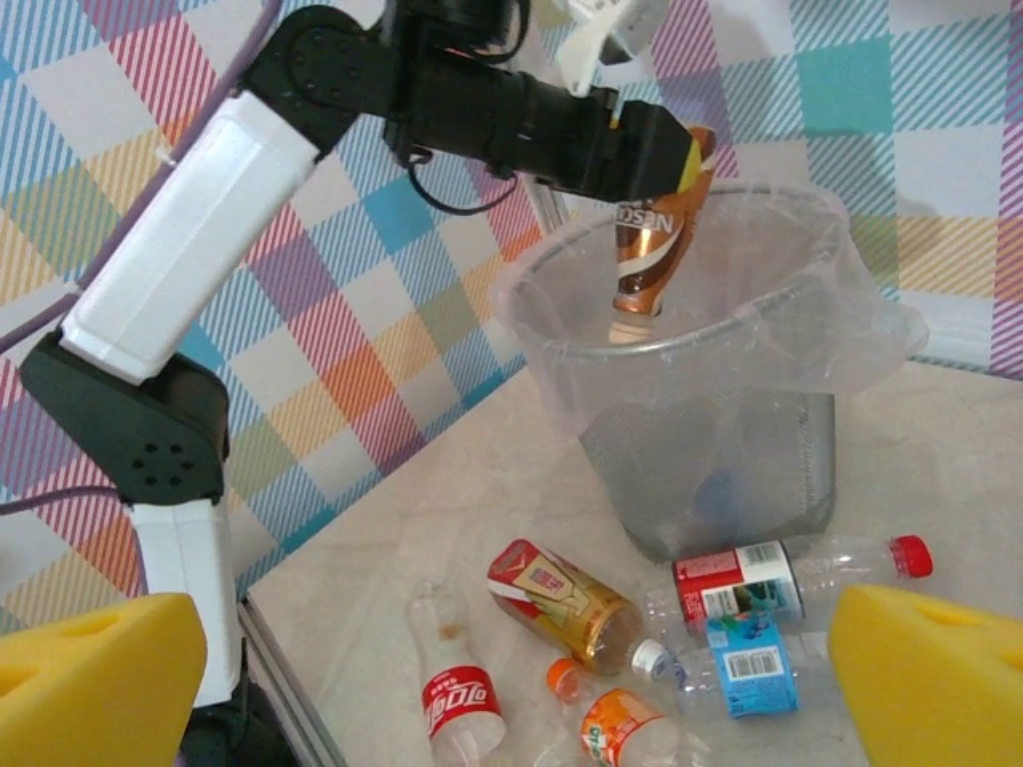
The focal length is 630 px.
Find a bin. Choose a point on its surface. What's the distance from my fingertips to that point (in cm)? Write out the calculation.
Where the fingertips would meet: at (514, 622), depth ≈ 9.3 cm
Bin: at (704, 433), depth ≈ 46.0 cm
Forward = object depth - fingertip depth = 46.0 - 9.3 = 36.7 cm
Right of the fingertips ≈ 14.5 cm
Down from the fingertips ≈ 0.0 cm
Distance = √(forward² + right² + down²) = √(36.7² + 14.5² + 0.0²) = 39.5 cm
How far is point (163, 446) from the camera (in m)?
0.38
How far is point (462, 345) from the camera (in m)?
1.00
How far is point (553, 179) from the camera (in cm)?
40.7
